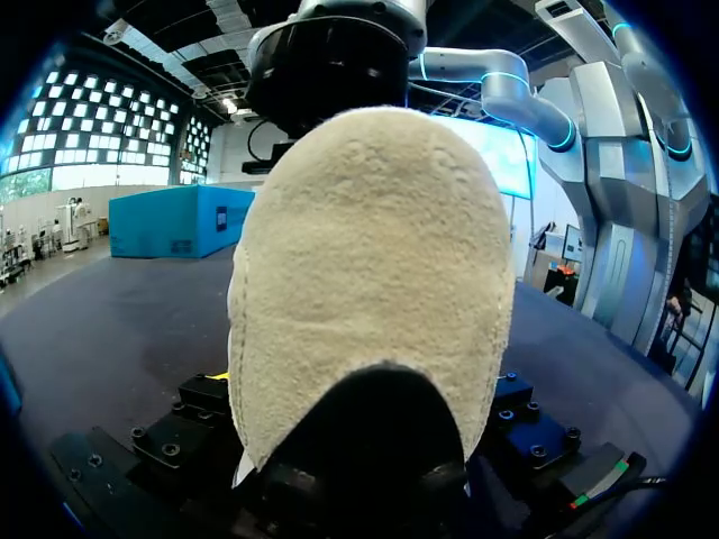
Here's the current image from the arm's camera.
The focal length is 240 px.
the depth at pixel column 172, row 335, in cm?
roughly 15.0 cm

Compute the depth of pixel column 214, row 231 in camera coordinates. Answer in cm.
roughly 42.5 cm

How far into the scene is pixel column 530, row 240, counting from the camera, in cm?
roughly 249.6 cm

How far is pixel column 558, row 224 from me, looking through this camera, in cm?
roughly 211.4 cm

From this vantage point, how far off is pixel column 544, row 349, in cm?
roughly 17.1 cm

What's the distance to pixel column 504, row 170 from the camera position, in cm?
roughly 165.5 cm

